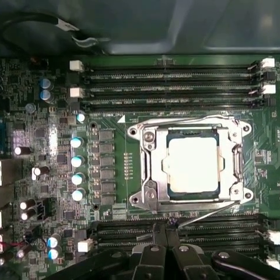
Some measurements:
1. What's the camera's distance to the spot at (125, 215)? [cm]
It's roughly 19.0 centimeters from the lens.
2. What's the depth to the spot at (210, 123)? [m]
It's 0.188 meters away.
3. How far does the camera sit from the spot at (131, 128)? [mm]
191 millimeters, roughly.
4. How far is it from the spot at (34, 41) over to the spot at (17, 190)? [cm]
About 11.6 centimeters.
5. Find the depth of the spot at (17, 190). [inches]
Around 7.5 inches.
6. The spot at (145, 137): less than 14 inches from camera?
yes
